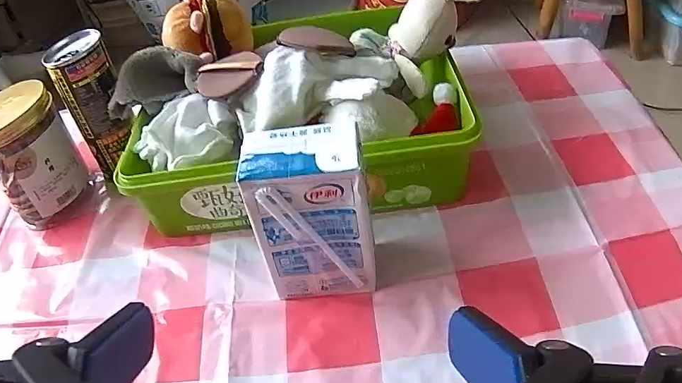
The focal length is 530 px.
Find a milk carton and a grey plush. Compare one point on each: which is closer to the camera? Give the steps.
Milk carton: pixel (310, 209), depth ~ 27.6 cm
Grey plush: pixel (150, 72), depth ~ 39.5 cm
Depths: 27.6 < 39.5
Answer: milk carton
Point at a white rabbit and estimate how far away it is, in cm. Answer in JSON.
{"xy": [427, 22], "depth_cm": 36.3}
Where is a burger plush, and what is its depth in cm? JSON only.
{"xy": [207, 22], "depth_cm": 40.6}
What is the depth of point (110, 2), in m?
1.315
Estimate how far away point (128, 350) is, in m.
0.114
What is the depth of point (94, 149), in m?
0.433
